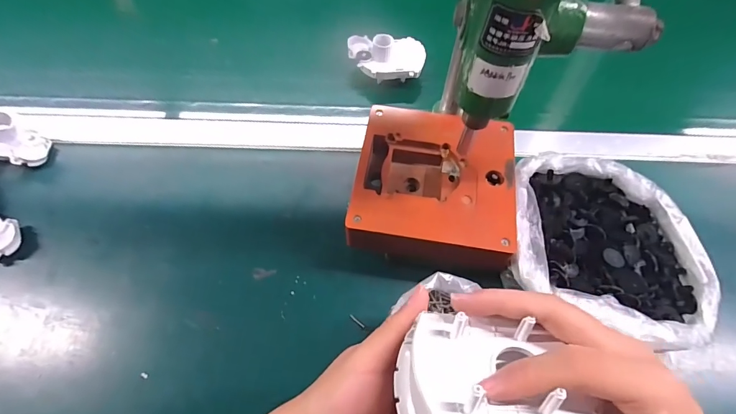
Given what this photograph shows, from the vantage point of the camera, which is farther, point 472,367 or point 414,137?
point 414,137

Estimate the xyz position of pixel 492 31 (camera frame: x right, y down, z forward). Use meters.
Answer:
(0.072, -0.101, 0.223)

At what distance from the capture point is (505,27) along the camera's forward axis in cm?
21.8

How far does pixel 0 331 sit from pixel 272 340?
9.97 inches

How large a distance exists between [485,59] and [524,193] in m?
0.17

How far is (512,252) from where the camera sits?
33.1cm

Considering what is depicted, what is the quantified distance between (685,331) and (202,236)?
452 millimetres

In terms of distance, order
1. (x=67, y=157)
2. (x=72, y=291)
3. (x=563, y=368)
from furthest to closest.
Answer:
(x=67, y=157), (x=72, y=291), (x=563, y=368)

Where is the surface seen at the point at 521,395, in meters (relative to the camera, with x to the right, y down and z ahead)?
(0.066, 0.080, 0.165)

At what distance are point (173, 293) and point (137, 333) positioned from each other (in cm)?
4.5

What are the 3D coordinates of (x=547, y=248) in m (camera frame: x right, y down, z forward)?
(0.164, 0.038, 0.353)

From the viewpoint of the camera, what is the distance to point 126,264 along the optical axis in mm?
394

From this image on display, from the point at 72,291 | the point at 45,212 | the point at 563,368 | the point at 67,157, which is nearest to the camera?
the point at 563,368

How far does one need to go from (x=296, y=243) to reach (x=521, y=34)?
0.933 feet

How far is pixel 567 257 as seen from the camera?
14.20 inches

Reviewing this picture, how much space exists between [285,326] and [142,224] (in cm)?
19.5

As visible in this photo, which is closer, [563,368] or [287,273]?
[563,368]

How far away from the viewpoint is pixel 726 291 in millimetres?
385

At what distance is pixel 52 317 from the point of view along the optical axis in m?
0.37

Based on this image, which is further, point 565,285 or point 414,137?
point 414,137

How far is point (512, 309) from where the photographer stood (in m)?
0.19

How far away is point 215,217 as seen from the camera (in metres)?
0.43

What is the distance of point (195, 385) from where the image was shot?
1.116 feet
